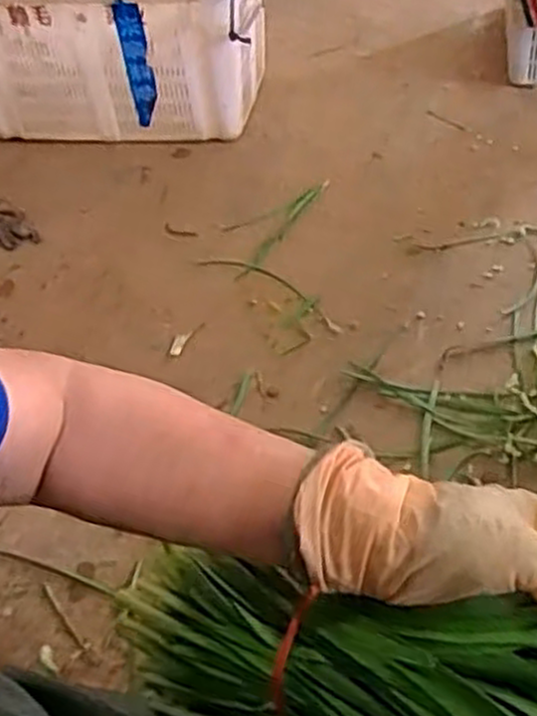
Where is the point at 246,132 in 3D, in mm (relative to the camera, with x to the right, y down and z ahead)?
(-53, -530, 1809)

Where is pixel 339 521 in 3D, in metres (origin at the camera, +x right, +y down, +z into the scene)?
(0.033, 0.074, 0.364)

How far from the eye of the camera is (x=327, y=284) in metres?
1.340

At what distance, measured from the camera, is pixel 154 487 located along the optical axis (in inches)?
15.45

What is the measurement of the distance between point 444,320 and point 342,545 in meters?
0.931

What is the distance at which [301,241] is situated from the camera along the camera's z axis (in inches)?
57.91

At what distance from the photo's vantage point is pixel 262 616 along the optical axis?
16.44 inches

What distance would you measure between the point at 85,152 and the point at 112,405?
1502 mm

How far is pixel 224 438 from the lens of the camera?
395mm

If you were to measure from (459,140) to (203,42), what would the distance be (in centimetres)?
58.5

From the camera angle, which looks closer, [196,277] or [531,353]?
[531,353]

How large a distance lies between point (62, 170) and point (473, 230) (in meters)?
0.933

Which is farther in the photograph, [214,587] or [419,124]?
[419,124]

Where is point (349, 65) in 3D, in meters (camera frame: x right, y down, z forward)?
(0.212, -0.773, 1.992)

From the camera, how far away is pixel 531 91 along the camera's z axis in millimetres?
1784

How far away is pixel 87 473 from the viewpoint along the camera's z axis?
0.400 metres

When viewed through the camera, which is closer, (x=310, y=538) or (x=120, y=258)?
(x=310, y=538)

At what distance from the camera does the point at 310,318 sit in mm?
1280

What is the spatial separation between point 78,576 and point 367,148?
3.587ft

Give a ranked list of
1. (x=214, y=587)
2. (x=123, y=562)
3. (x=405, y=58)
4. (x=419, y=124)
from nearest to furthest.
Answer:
(x=214, y=587) → (x=123, y=562) → (x=419, y=124) → (x=405, y=58)

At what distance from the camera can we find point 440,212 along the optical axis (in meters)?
1.469

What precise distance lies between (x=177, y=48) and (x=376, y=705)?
1.493 m

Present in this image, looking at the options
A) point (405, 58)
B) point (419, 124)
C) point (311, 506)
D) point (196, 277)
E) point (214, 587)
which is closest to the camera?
point (311, 506)
